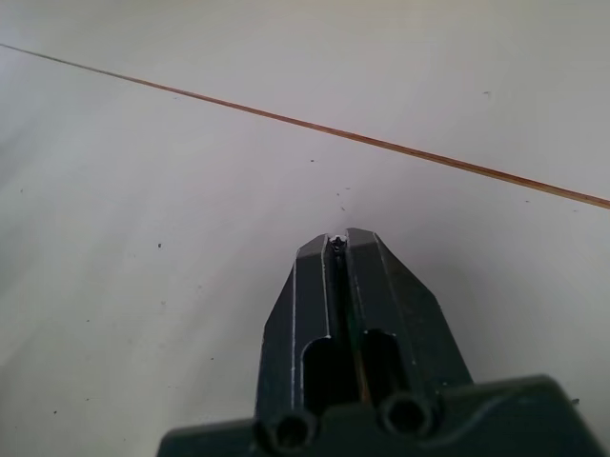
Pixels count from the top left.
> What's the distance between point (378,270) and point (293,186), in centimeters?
8.8
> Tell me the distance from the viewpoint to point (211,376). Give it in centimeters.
11.8
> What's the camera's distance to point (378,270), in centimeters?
7.3
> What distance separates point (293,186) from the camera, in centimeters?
15.5
